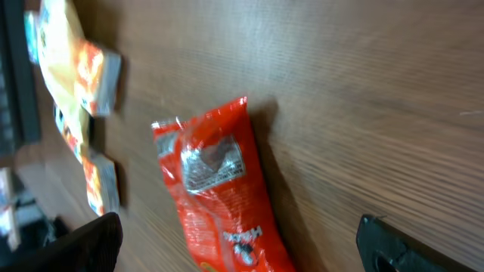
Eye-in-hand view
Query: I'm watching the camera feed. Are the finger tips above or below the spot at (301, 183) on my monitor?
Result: Below
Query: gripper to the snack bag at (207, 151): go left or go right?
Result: Left
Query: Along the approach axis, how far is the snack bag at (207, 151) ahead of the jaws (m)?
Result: ~0.069 meters
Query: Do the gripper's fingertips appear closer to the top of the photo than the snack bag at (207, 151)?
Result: No
